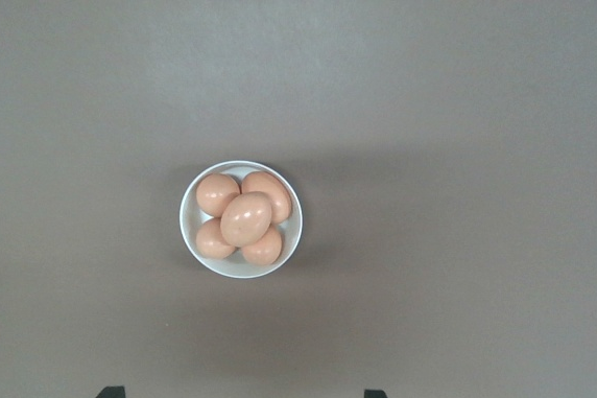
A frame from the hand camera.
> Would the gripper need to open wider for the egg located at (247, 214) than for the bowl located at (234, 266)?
no
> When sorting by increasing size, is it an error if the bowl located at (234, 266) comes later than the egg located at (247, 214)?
no
